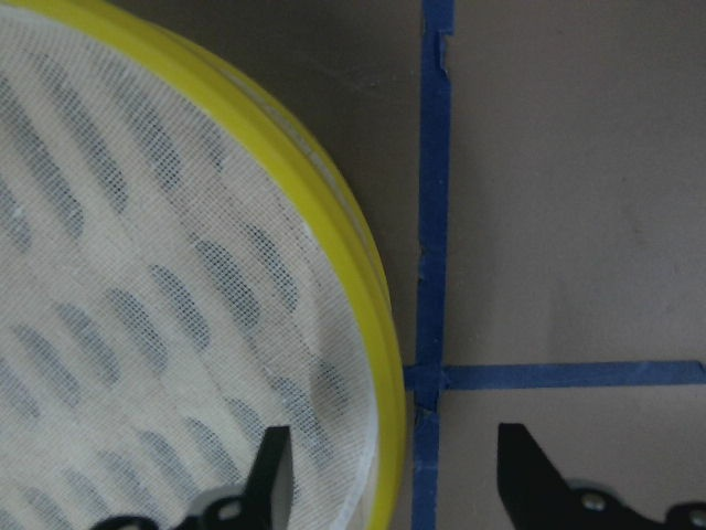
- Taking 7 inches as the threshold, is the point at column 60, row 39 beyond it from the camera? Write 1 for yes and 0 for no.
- 0
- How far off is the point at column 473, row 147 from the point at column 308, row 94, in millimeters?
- About 57 millimeters apart.
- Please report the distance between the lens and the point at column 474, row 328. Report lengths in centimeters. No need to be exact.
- 19 centimeters, roughly.
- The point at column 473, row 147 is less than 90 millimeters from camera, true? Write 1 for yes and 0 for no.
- 0
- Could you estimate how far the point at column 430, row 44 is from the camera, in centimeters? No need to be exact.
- Around 16 centimeters.
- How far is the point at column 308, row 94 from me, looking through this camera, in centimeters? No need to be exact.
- Roughly 17 centimeters.
